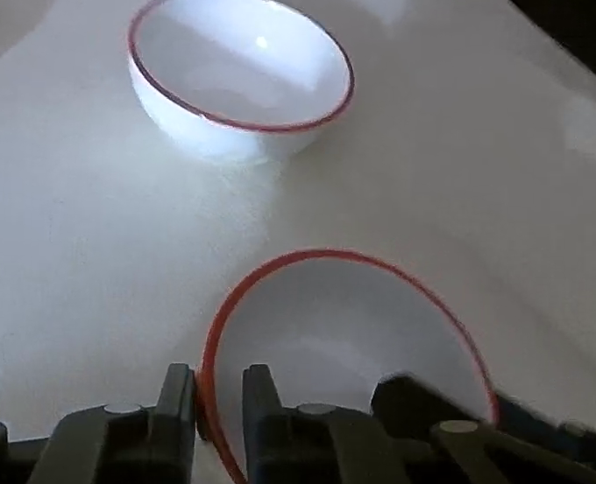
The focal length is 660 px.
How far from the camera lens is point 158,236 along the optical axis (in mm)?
222

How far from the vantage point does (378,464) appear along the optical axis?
0.277 feet

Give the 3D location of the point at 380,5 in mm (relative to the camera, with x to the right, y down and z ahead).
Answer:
(50, -136, 361)

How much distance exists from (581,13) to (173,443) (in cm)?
116.6

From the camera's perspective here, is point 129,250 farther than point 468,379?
Yes

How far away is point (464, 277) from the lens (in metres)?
0.25

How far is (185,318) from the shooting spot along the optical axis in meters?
0.21

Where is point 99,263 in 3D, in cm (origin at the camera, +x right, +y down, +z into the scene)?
(-6.5, 0.7, 20.8)

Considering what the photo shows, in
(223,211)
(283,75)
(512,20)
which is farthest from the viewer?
(512,20)

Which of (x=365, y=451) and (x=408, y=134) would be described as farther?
(x=408, y=134)

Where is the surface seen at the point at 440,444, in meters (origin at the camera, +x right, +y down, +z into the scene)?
(0.021, 0.029, 0.090)

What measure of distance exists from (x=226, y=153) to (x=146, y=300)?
0.202 ft

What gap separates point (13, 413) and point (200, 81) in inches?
6.41

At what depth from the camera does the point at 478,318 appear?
24.0 cm

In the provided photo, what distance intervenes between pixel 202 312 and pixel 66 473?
0.13 meters

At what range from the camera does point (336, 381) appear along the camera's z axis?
17.0 centimetres

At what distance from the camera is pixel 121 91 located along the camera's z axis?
0.853 feet

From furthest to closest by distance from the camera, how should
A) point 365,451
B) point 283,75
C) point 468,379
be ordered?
1. point 283,75
2. point 468,379
3. point 365,451

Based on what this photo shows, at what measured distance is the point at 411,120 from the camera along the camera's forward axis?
0.30 metres

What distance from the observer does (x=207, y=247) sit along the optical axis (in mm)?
225

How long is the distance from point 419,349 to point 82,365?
97 millimetres

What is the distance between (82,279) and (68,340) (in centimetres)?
2.3
